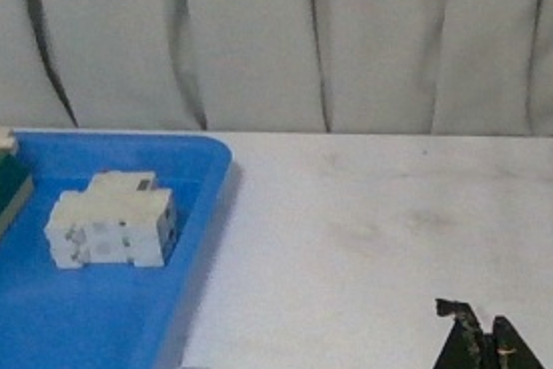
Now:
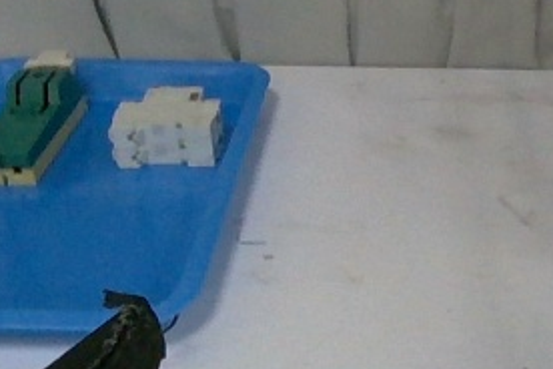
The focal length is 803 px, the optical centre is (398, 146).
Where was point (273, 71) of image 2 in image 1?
[238, 142]
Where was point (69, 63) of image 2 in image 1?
[10, 142]
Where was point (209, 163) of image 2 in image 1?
[156, 263]
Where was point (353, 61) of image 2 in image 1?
[328, 127]
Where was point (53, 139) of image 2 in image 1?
out of view
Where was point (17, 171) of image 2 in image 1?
out of view
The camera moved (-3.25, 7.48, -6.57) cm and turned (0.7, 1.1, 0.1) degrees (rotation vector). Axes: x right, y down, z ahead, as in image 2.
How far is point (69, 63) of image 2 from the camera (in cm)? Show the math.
Match in image 1: (10, 142)
Lens distortion: small
Corrected for the turn = (10, 142) rotated by (-0.7, -1.1, -0.1) degrees = (-9, 153)
Disparity in y = 153 - 63 = 90 px
Pixels from centre = 153 - 146 = 7 px
Depth = (focal length * move down - pixels from centre * move ahead) / disparity = (803 * 7.48 - 7 * (-6.57)) / 90 = (6006.44 - (-45.99)) / 90 = 6052.43 / 90 = 67.2 cm
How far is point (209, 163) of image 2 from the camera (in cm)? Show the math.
Match in image 1: (156, 263)
Lens distortion: small
Corrected for the turn = (156, 263) rotated by (-0.7, -1.1, -0.1) degrees = (139, 274)
Disparity in y = 274 - 163 = 111 px
Pixels from centre = 274 - 146 = 128 px
Depth = (focal length * move down - pixels from centre * move ahead) / disparity = (803 * 7.48 - 128 * (-6.57)) / 111 = (6006.44 - (-840.96)) / 111 = 6847.4 / 111 = 61.7 cm
